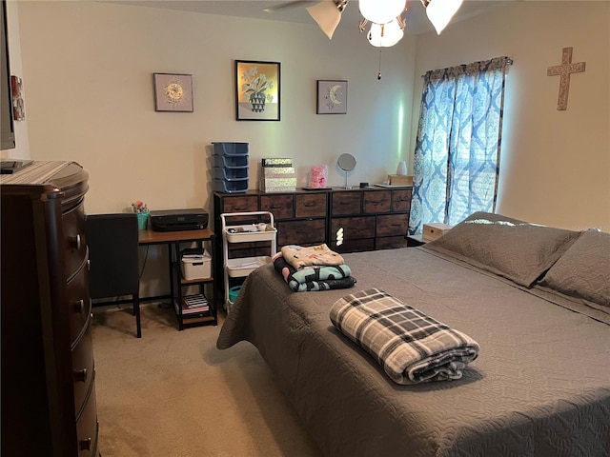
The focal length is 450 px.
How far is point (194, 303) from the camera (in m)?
3.562
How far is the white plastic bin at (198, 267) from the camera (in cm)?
345.1
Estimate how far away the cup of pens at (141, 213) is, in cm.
365.4
